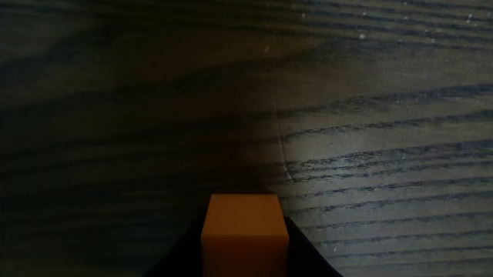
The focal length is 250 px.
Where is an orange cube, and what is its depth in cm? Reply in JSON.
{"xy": [245, 238], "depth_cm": 7.5}
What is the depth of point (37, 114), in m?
0.09
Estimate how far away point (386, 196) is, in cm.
10.0
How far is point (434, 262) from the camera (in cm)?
10.8
